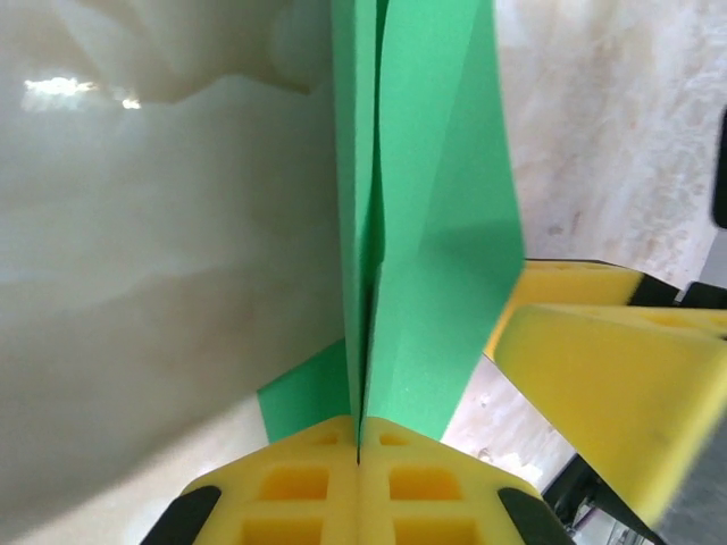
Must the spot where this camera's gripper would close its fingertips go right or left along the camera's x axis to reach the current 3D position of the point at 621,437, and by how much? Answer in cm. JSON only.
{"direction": "right", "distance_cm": 4.3}

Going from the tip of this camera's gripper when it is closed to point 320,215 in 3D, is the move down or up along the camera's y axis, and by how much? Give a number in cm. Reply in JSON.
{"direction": "up", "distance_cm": 4.7}

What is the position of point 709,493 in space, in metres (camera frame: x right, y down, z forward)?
(0.051, 0.031, 0.064)

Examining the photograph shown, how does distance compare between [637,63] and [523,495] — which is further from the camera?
[637,63]

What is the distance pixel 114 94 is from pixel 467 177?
0.08 metres

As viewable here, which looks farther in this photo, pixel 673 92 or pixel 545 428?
pixel 545 428

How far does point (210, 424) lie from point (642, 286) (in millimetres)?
123

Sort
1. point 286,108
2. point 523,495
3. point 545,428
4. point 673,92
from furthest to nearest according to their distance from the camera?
point 545,428
point 673,92
point 286,108
point 523,495

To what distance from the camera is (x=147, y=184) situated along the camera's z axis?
0.231 feet

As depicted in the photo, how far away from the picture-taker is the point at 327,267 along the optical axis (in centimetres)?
10.4

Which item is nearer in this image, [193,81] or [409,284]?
[193,81]

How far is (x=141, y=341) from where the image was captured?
0.08m

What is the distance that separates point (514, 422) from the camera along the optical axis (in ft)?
0.76

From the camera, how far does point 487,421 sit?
0.674 ft

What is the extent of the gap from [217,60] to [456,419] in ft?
0.51

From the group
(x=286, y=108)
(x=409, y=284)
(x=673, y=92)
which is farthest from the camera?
(x=673, y=92)

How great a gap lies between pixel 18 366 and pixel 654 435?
3.82 inches

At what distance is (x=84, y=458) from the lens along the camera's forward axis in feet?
0.26

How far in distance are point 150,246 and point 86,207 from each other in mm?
11

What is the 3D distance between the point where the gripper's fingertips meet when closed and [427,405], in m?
0.04

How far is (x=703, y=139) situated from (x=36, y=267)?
0.39 metres

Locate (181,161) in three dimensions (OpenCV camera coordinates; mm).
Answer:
(-29, -19, 73)

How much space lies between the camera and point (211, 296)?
8.5 centimetres

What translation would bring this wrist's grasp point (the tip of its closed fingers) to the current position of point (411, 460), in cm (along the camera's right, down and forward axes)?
(0.8, -0.5, -2.2)

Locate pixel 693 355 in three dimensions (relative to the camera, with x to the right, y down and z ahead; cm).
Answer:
(4.9, 1.2, 6.5)

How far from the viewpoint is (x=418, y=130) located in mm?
102

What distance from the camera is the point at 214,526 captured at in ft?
0.18
